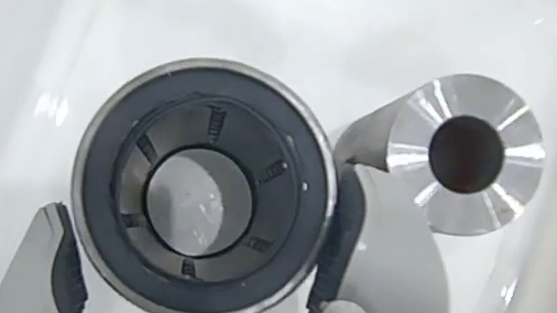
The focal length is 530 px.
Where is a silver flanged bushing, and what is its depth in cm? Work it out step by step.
Position in the image: (468, 151)
Endpoints: (393, 101), (529, 201)
Apparent size = √((529 - 393)² + (201 - 101)²) = 169 px
Actual size ≈ 3.9 cm
Depth = focal length × actual size / apparent size = 530 × 3.9 / 169 = 12.2 cm
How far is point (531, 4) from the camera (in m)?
0.17
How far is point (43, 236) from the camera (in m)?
0.11
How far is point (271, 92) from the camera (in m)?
0.10
